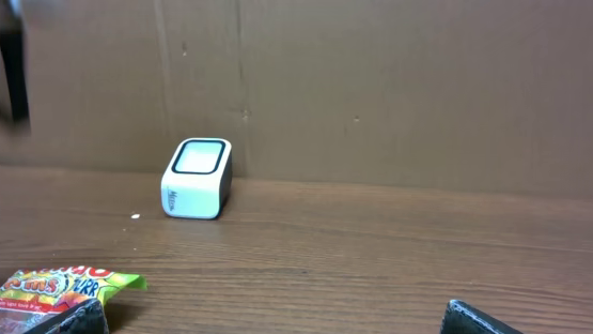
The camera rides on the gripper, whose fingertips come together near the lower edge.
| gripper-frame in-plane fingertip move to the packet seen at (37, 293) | 211 millimetres left, then 141 millimetres down |
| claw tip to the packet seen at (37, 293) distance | 306 millimetres |
